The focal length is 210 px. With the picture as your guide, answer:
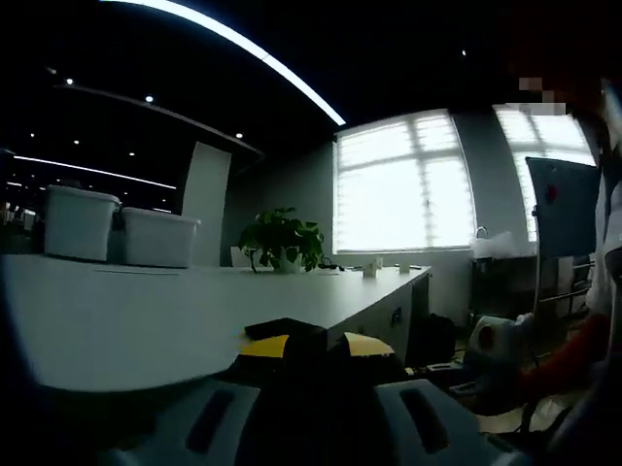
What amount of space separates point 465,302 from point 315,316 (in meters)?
2.17

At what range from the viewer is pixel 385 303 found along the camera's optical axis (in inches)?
12.37

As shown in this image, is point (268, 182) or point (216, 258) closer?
point (216, 258)

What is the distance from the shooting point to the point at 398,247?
220.7cm

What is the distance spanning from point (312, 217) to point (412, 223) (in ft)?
4.50

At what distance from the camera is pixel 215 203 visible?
300.9cm

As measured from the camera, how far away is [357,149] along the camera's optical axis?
2686mm

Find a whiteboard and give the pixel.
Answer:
(564, 204)

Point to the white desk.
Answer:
[146, 311]

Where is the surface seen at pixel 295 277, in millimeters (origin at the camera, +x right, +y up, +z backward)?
(-77, -148, -729)

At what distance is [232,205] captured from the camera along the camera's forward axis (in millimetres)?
4174

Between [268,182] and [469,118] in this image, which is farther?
[268,182]

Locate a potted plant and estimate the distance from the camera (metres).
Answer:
(282, 241), 0.954 metres

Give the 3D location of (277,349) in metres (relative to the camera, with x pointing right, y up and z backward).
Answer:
(-0.019, -0.055, -0.087)

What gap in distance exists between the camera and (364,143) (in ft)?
8.59

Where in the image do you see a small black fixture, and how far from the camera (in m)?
(284, 330), 0.146 m

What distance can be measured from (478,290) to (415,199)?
1.24m

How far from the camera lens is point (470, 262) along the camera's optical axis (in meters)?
1.66

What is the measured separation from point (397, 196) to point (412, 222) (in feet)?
1.22

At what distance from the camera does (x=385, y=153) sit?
2.42 metres

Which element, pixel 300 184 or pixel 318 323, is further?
pixel 300 184
